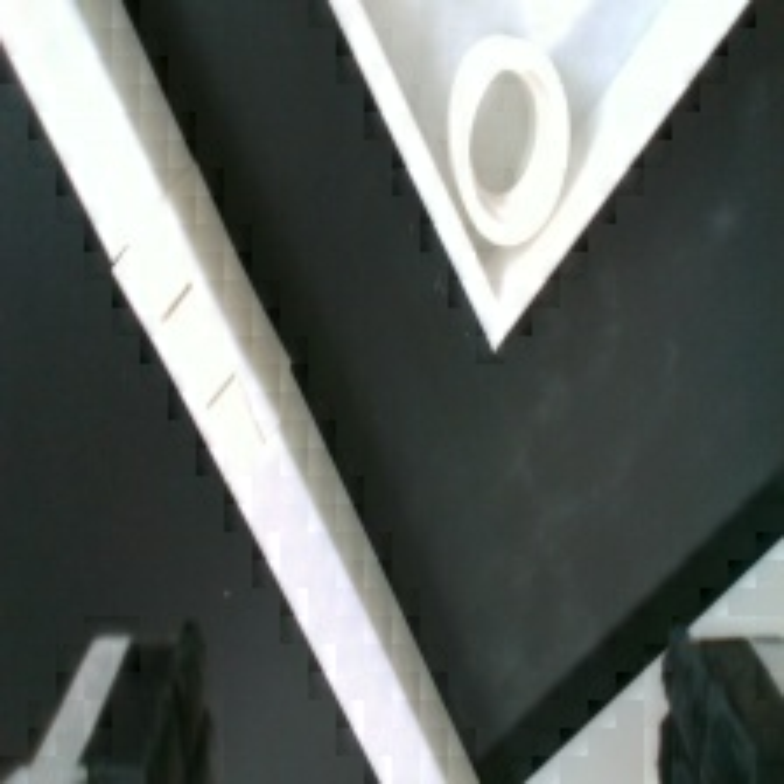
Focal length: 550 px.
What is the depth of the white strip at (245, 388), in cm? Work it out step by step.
Actual span ≈ 3.4 cm
Opposite edges: (189, 416), (287, 368)
Span in the image = √((287 − 189)² + (416 − 368)²) = 109 px
Depth = focal length × actual span ÷ span in the image = 550 × 3.4 ÷ 109 = 17.2 cm
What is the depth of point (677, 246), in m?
0.199
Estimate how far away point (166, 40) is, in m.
0.175
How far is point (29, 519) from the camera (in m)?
0.207
